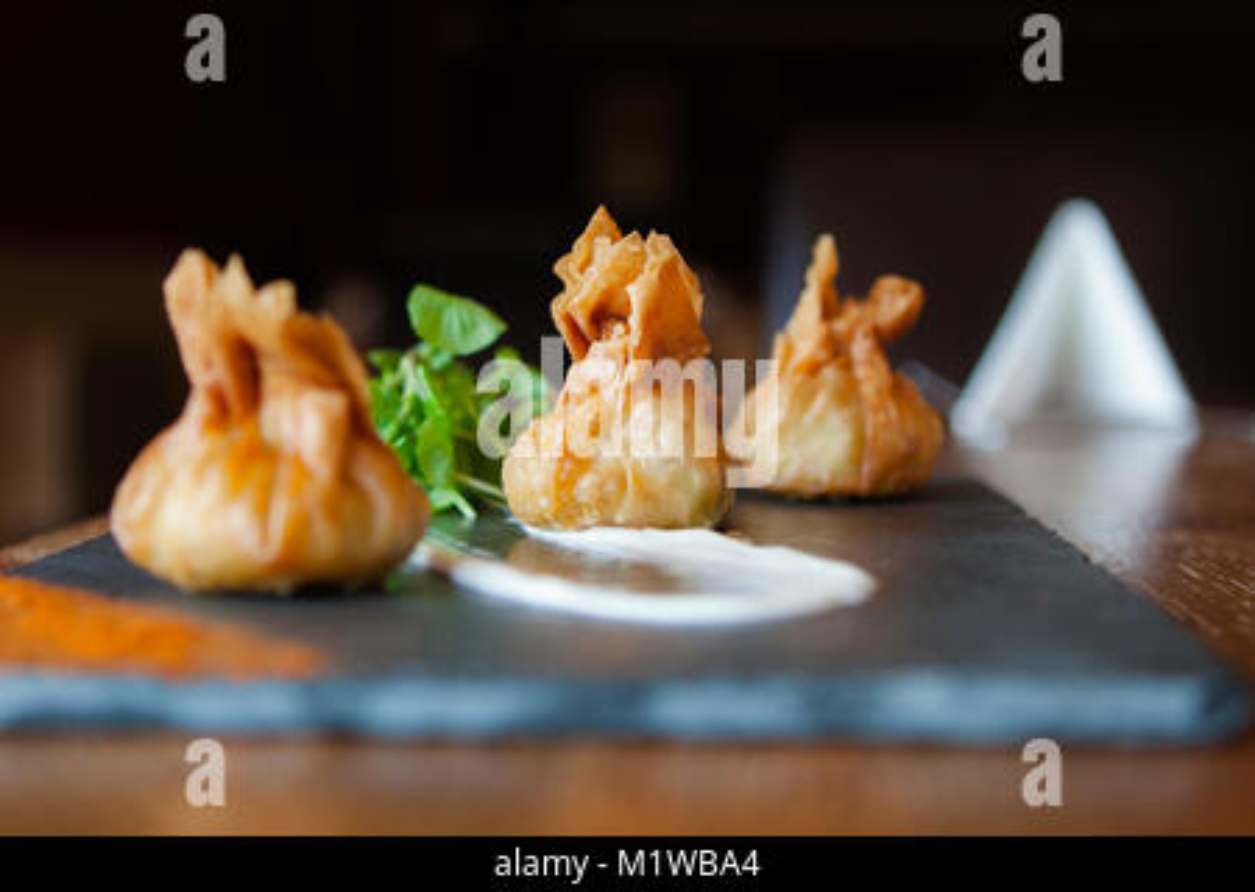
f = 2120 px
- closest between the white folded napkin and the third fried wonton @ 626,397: the third fried wonton
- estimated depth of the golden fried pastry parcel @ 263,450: 0.358 m
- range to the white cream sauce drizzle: 0.378 m
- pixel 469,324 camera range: 0.472 m
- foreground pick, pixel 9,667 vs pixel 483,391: pixel 9,667
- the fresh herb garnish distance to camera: 0.473 m
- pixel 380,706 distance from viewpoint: 0.303 m
